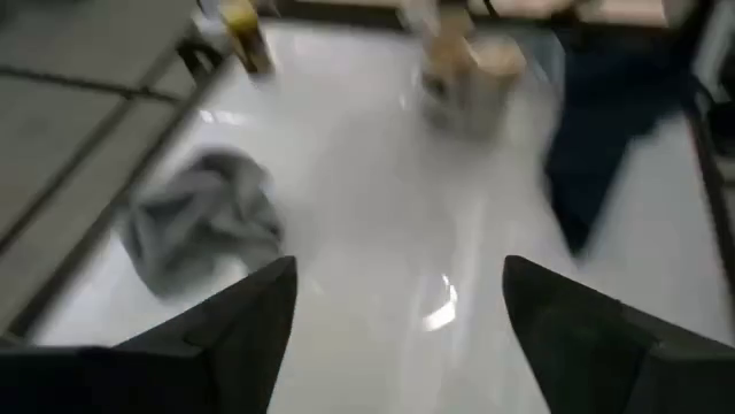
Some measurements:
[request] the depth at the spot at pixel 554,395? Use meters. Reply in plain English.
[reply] 0.082 metres, roughly.
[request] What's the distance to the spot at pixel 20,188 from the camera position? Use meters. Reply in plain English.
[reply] The spot at pixel 20,188 sits about 1.734 metres away.
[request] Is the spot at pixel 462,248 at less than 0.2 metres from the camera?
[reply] No
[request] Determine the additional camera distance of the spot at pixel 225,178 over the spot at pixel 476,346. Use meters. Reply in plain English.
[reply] Around 0.057 metres, I think.
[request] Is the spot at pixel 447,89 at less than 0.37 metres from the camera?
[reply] No
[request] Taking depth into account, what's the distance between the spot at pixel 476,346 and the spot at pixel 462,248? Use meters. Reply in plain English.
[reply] Somewhere around 0.110 metres.
